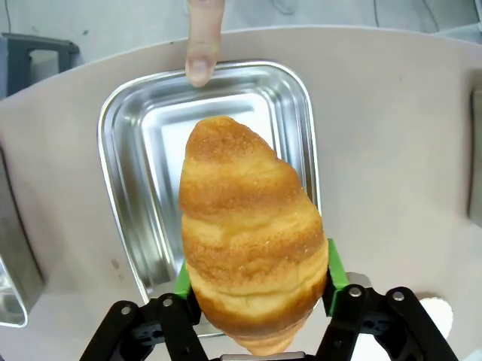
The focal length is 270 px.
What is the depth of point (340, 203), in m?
0.227
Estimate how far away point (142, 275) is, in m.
0.175
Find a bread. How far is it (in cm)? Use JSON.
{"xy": [254, 242], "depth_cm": 9.4}
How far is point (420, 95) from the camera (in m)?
0.208
